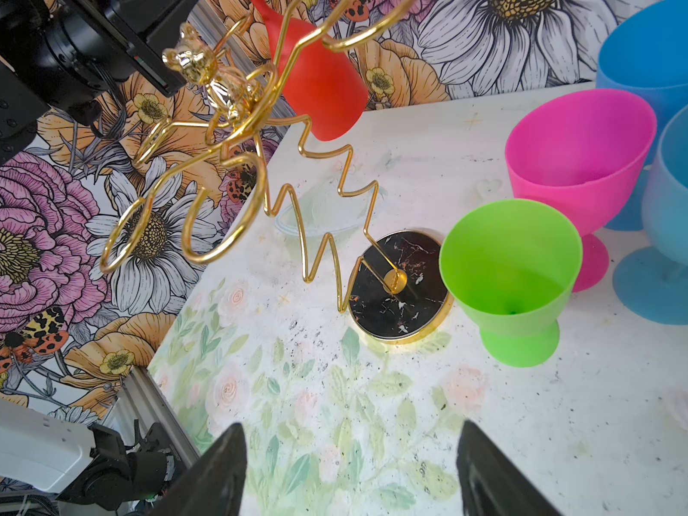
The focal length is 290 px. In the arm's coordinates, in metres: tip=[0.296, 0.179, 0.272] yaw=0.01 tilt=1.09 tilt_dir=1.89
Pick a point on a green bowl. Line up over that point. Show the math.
Green bowl: at (512, 250)
Where the gripper would land: (481, 451)
Error right in the image ≈ 0.072 m
Error up in the image ≈ 0.129 m
Image right, in the arm's axes = (cos(yaw), sin(yaw)) = (cos(0.01), sin(0.01)) = (1.000, 0.010)
Image up, in the arm's axes = (-sin(yaw), cos(yaw)) = (-0.010, 1.000)
Move = error right * image right + error up * image up = 0.072 * (1.000, 0.010) + 0.129 * (-0.010, 1.000) = (0.071, 0.130) m
Goal = tip + move = (0.296, 0.179) + (0.071, 0.130) = (0.367, 0.309) m
Length of the move = sqrt(0.071^2 + 0.130^2) = 0.148 m
Already lined up (within 0.02 m)? 0.148 >= 0.02, so no
